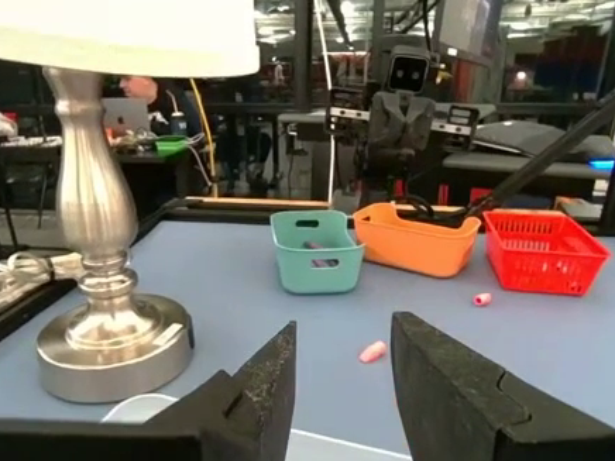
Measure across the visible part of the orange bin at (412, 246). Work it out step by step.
Physical size ≈ 14.5 cm
Opposite edges: (356, 230), (472, 249)
Size in pixels = √((472 − 356)² + (249 − 230)²) = 118 px
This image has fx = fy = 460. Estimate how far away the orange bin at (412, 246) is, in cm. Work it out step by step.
Distance = focal length × physical size ÷ size in pixels = 460 × 14.5 ÷ 118 = 56.5 cm
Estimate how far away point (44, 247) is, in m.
2.978
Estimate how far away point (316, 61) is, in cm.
118.6
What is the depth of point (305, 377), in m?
0.383
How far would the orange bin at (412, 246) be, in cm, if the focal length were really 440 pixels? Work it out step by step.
Distance = focal length × physical size ÷ size in pixels = 440 × 14.5 ÷ 118 = 54.1 cm
